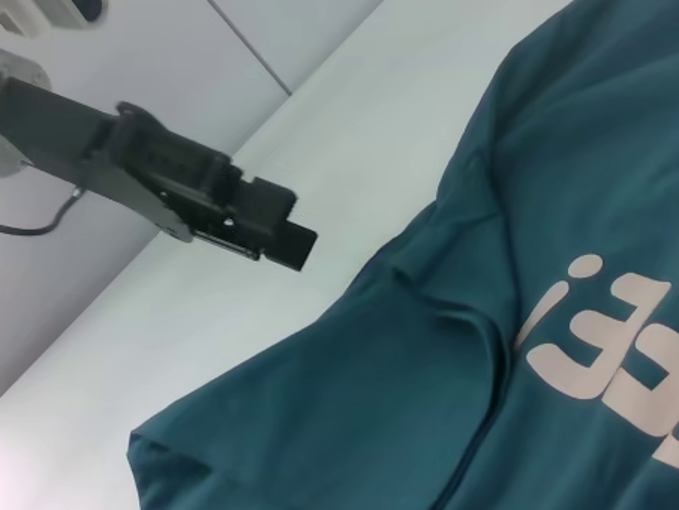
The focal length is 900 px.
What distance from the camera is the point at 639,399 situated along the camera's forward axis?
302 mm

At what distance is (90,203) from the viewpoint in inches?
31.64

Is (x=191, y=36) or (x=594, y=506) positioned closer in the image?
(x=594, y=506)

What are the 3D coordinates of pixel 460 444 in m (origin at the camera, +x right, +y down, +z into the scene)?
(0.044, 0.070, 0.337)

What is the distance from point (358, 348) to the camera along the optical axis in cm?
42.7

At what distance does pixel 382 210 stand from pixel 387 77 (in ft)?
0.65

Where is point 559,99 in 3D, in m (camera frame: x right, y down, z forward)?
(0.112, -0.079, 0.468)

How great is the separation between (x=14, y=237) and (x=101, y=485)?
0.32 metres

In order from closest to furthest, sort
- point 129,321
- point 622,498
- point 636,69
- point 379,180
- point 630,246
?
point 622,498 → point 630,246 → point 636,69 → point 379,180 → point 129,321

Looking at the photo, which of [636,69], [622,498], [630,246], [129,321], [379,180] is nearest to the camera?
[622,498]

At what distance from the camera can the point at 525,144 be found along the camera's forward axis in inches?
18.11

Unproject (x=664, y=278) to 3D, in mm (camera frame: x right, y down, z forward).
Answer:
(116, 8, 333)

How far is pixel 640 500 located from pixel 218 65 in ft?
2.14

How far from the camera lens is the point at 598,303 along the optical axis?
349 mm

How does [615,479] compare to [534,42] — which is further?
[534,42]

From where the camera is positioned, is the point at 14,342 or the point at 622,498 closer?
the point at 622,498

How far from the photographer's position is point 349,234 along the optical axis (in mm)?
560

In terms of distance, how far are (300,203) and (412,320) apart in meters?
0.25

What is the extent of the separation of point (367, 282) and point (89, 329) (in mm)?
388

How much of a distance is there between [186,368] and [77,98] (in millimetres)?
326

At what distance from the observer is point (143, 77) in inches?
32.00

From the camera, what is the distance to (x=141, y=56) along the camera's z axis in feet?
2.65

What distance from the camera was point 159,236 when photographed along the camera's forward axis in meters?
0.82
